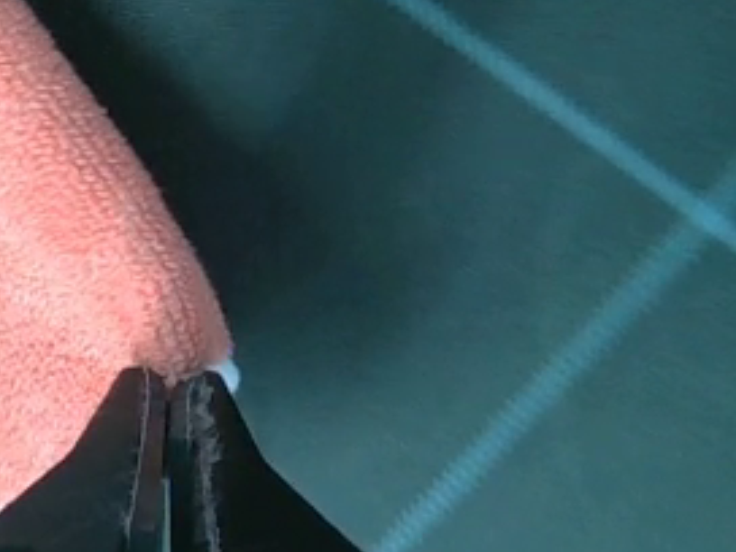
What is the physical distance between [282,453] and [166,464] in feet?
0.238

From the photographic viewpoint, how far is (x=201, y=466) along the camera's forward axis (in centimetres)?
10.3

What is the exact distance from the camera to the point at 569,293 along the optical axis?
0.549 ft

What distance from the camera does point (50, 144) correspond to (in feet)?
0.448

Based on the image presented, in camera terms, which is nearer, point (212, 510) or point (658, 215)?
point (212, 510)

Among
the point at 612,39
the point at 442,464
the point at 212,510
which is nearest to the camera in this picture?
the point at 212,510

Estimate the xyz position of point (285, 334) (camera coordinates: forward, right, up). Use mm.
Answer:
(169, -13, -9)

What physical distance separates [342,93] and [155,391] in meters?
0.053

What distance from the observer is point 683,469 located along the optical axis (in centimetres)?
17.8

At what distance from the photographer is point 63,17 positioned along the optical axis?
151 mm

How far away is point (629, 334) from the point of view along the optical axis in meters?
0.170

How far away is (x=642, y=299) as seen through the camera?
16.8 cm

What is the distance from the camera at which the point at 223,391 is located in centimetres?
13.1

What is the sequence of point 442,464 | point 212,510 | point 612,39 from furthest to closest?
point 442,464
point 612,39
point 212,510

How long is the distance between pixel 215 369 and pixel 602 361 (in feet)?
0.205

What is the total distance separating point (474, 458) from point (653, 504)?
1.16 inches

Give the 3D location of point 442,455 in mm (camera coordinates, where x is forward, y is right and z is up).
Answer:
(177, 12, -29)

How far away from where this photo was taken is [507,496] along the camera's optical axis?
18.0 cm

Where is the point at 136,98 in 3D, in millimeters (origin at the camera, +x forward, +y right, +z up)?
(155, -35, 27)

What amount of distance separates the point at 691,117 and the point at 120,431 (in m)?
0.094

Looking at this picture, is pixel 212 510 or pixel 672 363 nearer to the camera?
pixel 212 510

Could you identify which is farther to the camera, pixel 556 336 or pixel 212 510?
pixel 556 336

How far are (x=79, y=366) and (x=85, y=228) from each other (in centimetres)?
2.2
